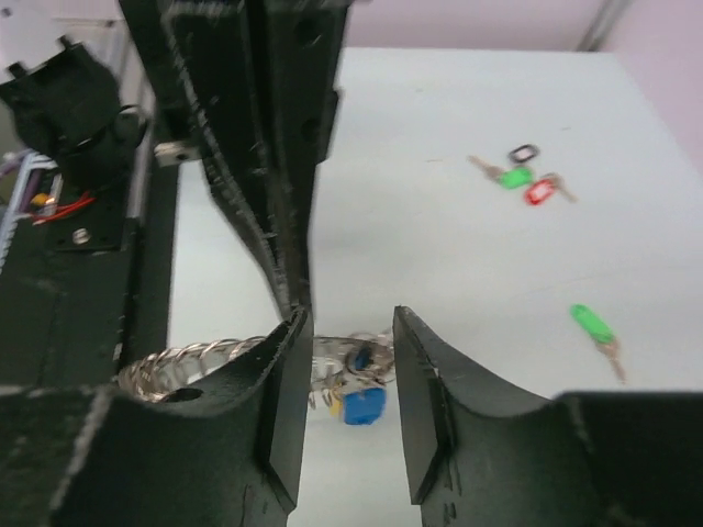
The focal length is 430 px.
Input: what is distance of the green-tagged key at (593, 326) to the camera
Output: 44.7 centimeters
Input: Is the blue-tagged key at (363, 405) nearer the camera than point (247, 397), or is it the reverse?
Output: point (247, 397)
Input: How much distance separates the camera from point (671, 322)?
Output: 46.4 centimeters
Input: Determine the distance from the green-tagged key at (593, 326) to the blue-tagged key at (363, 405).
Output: 33.2 centimeters
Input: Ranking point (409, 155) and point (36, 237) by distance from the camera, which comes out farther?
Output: point (409, 155)
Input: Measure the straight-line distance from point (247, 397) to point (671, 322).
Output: 53.5 centimeters
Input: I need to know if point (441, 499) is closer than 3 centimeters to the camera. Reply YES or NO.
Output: NO
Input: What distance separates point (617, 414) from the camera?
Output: 3.3 centimeters
